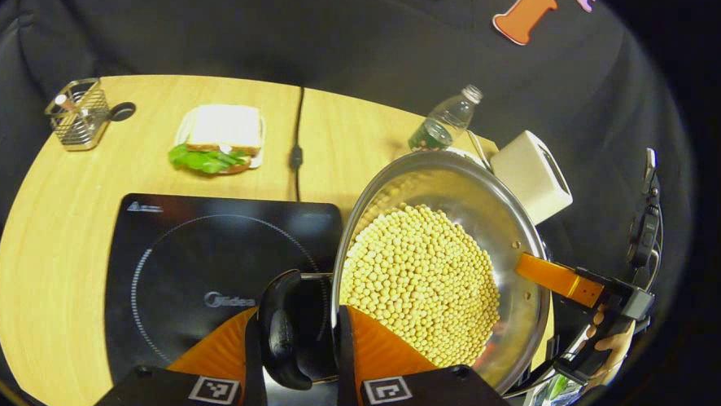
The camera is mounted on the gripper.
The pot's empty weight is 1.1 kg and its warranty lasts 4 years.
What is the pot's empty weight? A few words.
1.1 kg

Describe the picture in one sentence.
A gripper is at a metal pot of round yellow beans beside a black cooktop, with a sandwich and a bottle on a wooden table.

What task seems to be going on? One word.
Cooking

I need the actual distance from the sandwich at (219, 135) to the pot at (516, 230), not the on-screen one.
15.3 inches

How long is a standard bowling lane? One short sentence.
A standard bowling lane is about 60 feet long from the foul line to the head pin.

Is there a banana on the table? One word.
No

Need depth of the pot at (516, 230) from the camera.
10.3 inches

